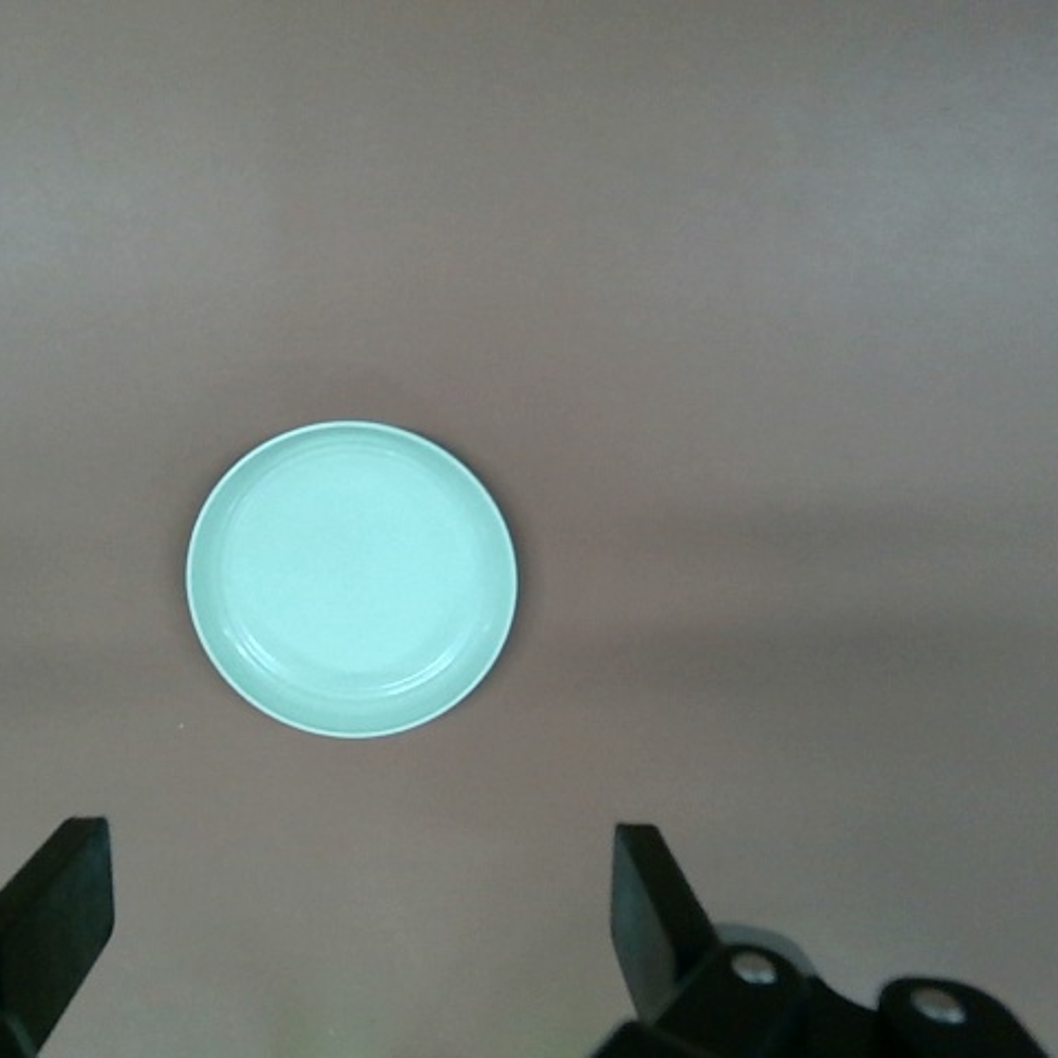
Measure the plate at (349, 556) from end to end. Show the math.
Physical size ≈ 19.8 cm
Edge pixels: (236, 464), (467, 695)
Size in the image = √((467 - 236)² + (695 - 464)²) = 327 px
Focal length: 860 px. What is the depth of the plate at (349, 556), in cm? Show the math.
Depth = focal length · physical size / size in the image = 860 · 19.8 / 327 = 52.1 cm
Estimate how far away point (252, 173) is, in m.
0.484
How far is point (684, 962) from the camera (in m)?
0.113
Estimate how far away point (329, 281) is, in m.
0.497
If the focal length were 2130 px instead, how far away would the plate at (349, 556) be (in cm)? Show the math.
Depth = focal length · physical size / size in the image = 2130 · 19.8 / 327 = 129.0 cm
